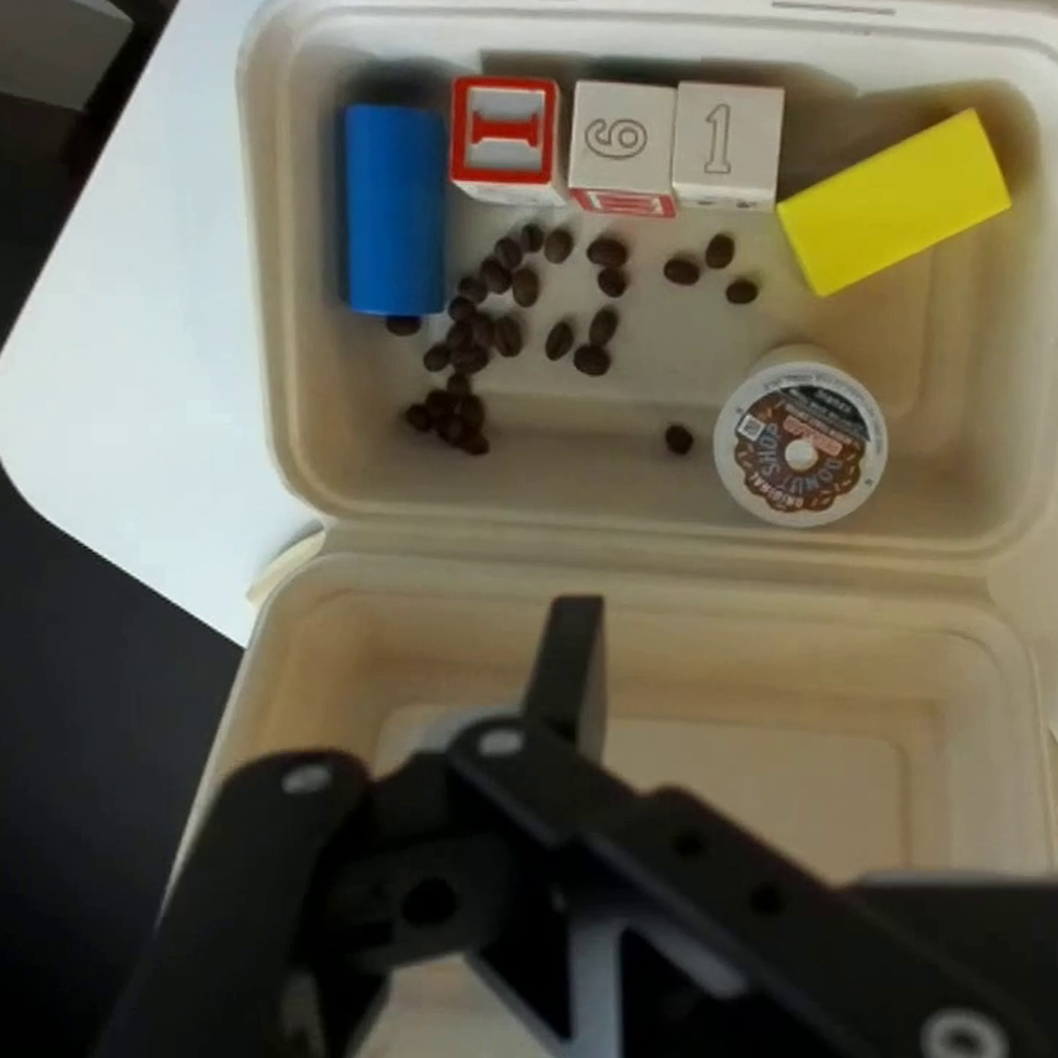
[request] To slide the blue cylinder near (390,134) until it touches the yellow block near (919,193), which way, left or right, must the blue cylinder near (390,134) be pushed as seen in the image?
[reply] right
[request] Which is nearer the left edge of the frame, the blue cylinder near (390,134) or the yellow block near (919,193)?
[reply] the blue cylinder
